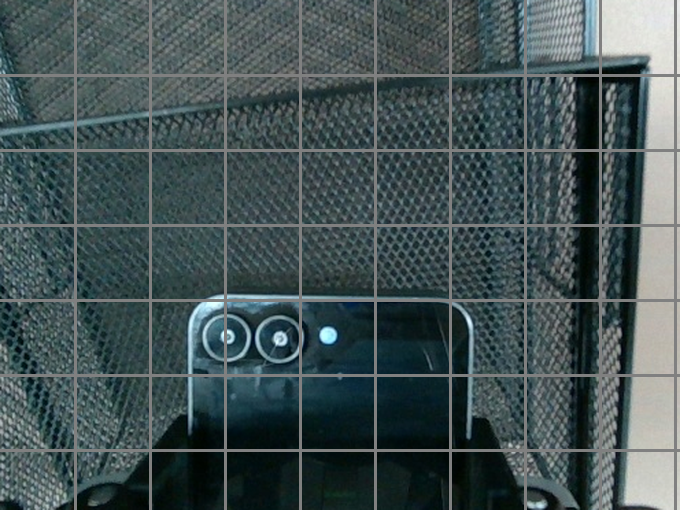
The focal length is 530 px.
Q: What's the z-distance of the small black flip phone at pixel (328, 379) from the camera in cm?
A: 13.8 cm
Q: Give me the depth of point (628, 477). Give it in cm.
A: 37.0 cm
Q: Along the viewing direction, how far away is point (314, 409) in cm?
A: 13.9 cm
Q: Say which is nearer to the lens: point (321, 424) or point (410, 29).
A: Point (321, 424)
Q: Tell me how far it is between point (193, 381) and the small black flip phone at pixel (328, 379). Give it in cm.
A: 3.5 cm
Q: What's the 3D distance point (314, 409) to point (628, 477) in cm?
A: 33.7 cm
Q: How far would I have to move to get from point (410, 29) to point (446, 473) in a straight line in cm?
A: 21.7 cm
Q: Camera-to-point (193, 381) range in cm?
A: 14.0 cm
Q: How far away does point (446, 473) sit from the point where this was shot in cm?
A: 13.7 cm
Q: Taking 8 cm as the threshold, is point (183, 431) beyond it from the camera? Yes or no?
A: Yes
